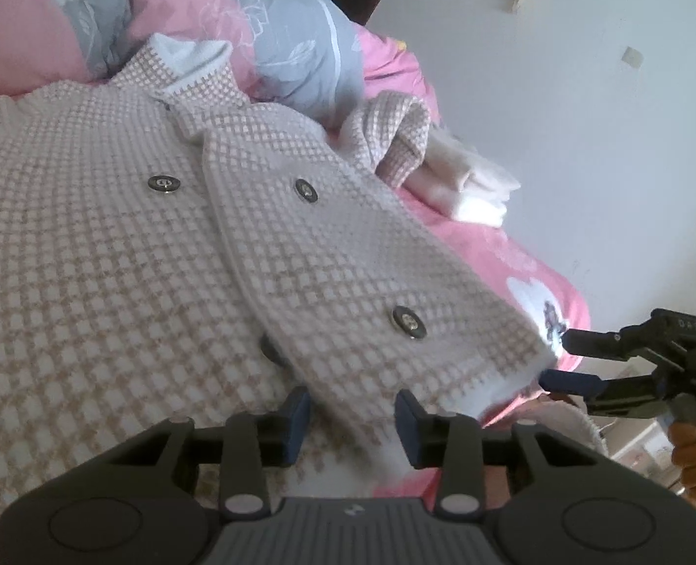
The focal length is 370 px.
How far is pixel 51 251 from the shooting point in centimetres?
15.7

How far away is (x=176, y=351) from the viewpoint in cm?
15.7

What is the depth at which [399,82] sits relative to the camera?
0.768 meters

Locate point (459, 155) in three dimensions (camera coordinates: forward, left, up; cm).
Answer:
(58.3, -18.8, 21.8)

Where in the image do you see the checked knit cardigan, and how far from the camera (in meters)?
(105, 252), 0.179 meters

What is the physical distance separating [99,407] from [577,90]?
5.762 feet

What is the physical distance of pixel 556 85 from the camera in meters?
1.249

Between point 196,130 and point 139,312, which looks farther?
point 196,130

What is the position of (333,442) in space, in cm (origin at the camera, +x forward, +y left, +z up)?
(14.9, 0.7, -6.9)

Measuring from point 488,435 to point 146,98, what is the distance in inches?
21.98

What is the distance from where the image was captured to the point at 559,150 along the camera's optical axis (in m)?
1.307

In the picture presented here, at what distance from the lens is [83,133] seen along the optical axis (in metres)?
0.283

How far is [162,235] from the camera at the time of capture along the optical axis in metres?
0.215

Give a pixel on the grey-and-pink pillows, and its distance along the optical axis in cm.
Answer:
(296,56), 54.8 cm

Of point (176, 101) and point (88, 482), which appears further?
point (176, 101)

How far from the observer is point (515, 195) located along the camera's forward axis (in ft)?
4.795

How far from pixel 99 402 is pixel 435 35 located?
206.3 centimetres

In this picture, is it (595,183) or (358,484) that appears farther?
(595,183)

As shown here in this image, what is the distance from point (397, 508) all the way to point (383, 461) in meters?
0.095
